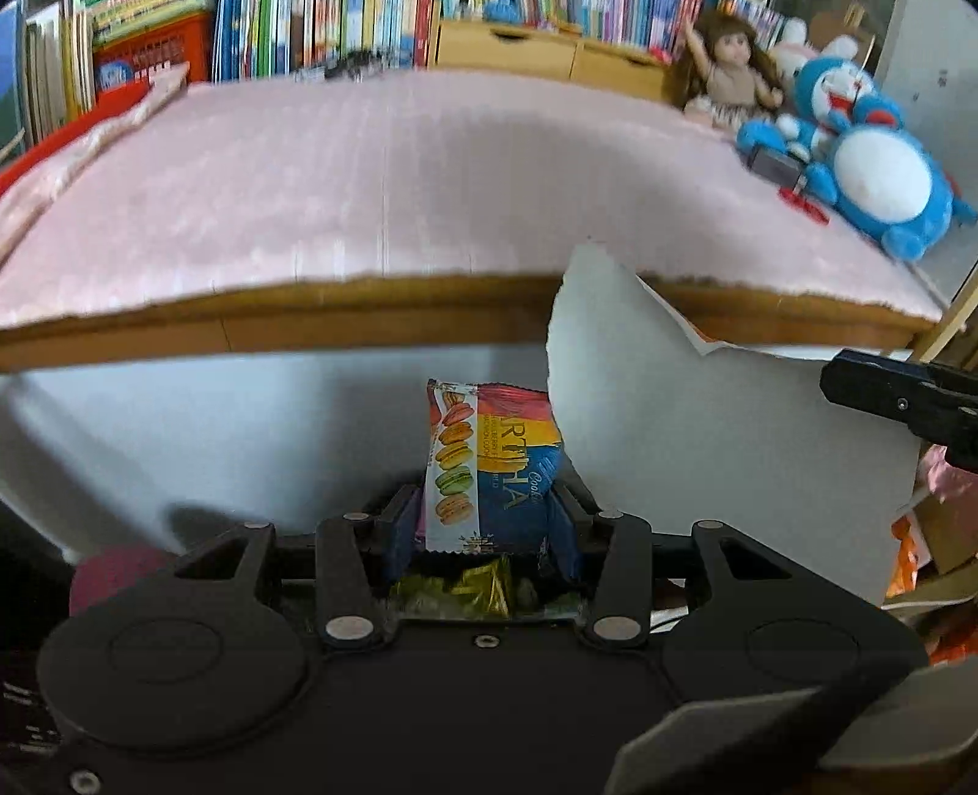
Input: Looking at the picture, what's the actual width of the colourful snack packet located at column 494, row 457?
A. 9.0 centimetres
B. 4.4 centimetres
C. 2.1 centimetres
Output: B.
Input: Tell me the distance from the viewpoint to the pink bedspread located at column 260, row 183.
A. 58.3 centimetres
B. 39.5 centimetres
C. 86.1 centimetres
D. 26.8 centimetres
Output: D.
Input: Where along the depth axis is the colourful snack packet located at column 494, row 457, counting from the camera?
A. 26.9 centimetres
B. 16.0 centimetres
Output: B.
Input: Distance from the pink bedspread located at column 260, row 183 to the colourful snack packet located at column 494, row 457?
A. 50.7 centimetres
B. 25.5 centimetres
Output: B.
